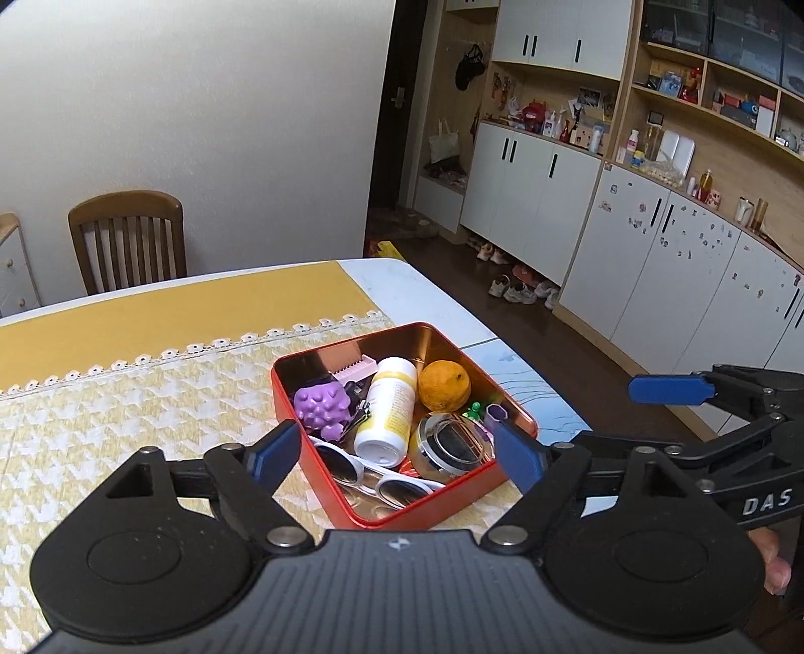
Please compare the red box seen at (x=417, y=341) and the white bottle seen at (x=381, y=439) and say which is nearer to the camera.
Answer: the white bottle
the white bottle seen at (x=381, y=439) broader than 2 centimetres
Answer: yes
